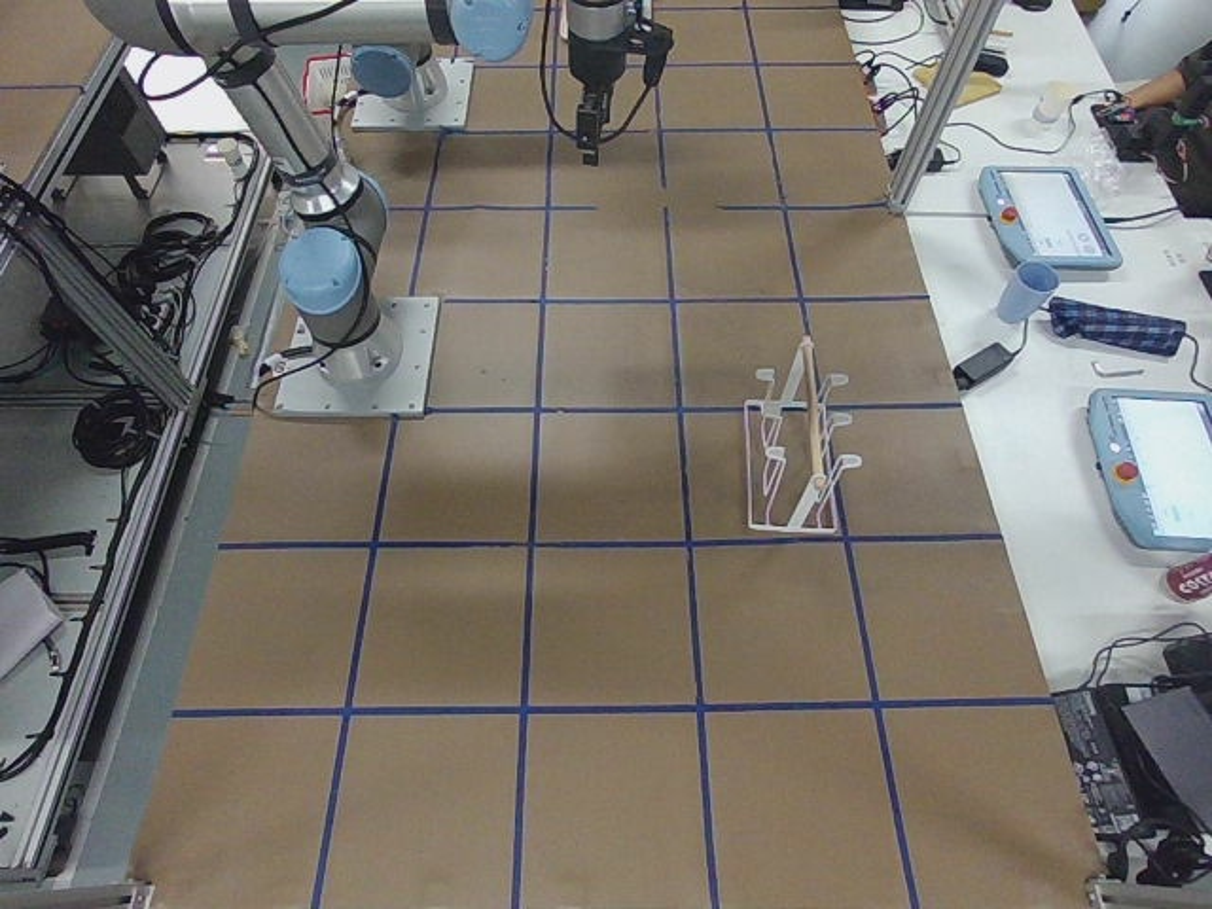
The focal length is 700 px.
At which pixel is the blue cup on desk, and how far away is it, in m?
(1034, 283), 1.312 m
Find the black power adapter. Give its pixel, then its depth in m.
(997, 356), 1.299 m
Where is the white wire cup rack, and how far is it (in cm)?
(792, 470), 111.8 cm
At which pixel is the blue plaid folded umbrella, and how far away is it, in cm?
(1146, 334), 130.5 cm
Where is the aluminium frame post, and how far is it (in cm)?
(974, 38), 109.7 cm
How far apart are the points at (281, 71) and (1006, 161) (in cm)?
148.0
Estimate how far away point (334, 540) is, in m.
1.065
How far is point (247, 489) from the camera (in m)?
1.112
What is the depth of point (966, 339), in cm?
134.5
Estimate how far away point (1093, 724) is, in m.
0.932
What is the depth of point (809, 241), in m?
1.366
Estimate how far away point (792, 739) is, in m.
0.924
